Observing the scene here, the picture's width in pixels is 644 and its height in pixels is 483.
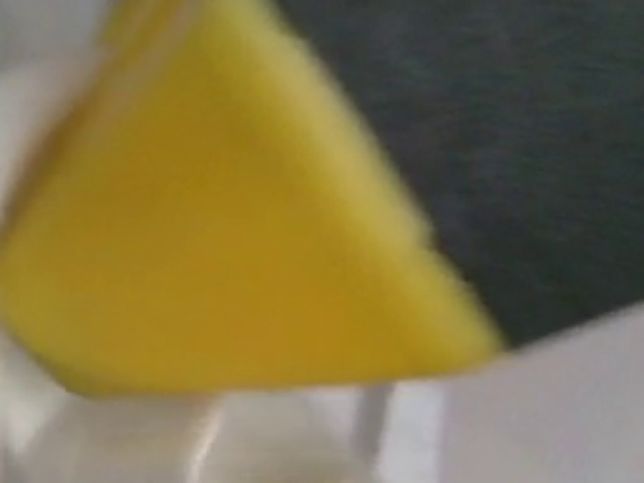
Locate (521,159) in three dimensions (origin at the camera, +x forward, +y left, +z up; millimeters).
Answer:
(70, -14, 6)

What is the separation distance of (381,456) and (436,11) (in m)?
0.242

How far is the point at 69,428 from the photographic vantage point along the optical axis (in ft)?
0.292

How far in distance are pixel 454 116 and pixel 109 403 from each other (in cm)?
4.0

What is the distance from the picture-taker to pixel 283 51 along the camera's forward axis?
6.3 centimetres

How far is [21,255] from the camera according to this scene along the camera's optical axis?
0.254ft

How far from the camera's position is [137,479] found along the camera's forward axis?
0.084 metres

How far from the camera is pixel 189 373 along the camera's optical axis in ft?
0.261

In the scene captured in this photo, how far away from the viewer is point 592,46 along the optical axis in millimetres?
70

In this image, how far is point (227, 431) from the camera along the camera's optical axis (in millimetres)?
91

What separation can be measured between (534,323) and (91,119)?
3.7cm

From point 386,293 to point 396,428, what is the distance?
0.778 feet

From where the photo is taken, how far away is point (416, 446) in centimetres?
30.1

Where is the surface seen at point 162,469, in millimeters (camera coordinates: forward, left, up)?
(82, 13, -19)

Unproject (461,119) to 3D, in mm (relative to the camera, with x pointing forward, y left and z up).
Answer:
(68, -10, 8)

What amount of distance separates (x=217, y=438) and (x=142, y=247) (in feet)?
0.081

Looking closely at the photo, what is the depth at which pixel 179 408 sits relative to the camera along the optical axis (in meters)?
0.083
